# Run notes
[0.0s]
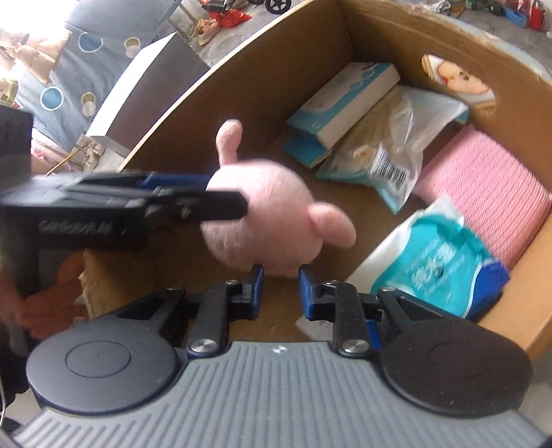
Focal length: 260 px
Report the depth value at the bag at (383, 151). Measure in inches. 8.2 inches
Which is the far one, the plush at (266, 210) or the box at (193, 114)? the box
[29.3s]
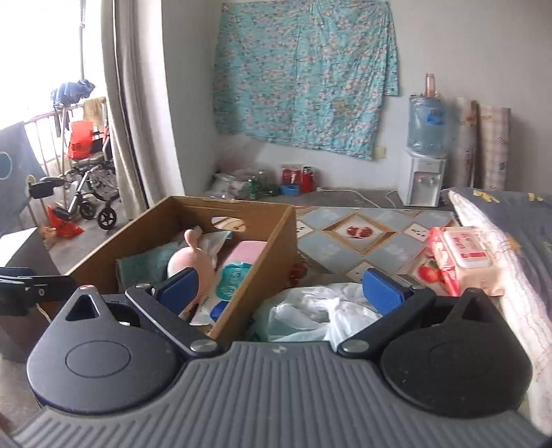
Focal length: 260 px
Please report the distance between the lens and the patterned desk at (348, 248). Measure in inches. 22.1 inches
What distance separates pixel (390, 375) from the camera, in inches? 1.7 inches
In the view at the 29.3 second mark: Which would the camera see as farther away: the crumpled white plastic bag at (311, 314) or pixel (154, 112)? pixel (154, 112)
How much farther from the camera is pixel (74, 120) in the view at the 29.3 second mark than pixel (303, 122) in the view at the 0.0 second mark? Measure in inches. 56.9 inches
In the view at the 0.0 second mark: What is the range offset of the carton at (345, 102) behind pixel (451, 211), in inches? 2.1 inches
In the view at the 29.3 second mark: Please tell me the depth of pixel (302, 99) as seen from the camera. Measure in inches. 67.7 inches
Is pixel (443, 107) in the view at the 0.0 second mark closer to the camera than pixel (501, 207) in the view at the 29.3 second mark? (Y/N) Y
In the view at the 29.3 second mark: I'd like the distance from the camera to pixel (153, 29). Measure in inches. 45.7 inches
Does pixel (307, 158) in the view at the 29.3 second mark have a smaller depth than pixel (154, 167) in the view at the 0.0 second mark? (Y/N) N
